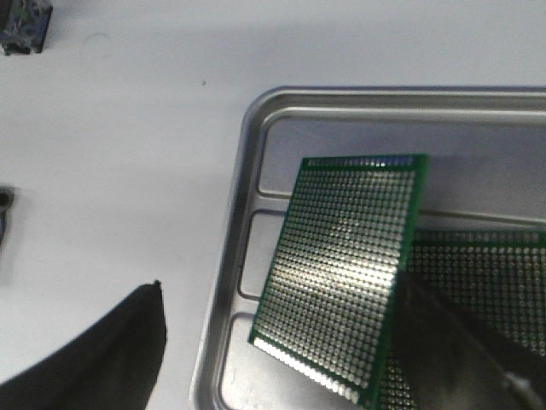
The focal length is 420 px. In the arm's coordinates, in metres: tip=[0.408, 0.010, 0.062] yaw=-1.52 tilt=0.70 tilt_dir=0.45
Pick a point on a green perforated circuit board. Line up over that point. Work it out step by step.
Green perforated circuit board: pixel (322, 318)
Where the gripper would land: (301, 310)
Gap right in the image ~ 0.008 m
Gap up in the image ~ -0.002 m
Image right, in the arm's axes = (cos(yaw), sin(yaw)) = (cos(-1.52), sin(-1.52)) = (0.051, -0.999)
Image up, in the arm's axes = (-sin(yaw), cos(yaw)) = (0.999, 0.051)
Move = gap right * image right + gap up * image up = 0.008 * (0.051, -0.999) + (-0.002) * (0.999, 0.051) = (-0.002, -0.008) m
Target = tip + move = (0.408, 0.010) + (-0.002, -0.008) = (0.406, 0.002) m
Length of the move = sqrt((-0.002)**2 + (-0.008)**2) = 0.008 m
Lined up before moving (within 0.02 m)? 0.008 < 0.02, so yes
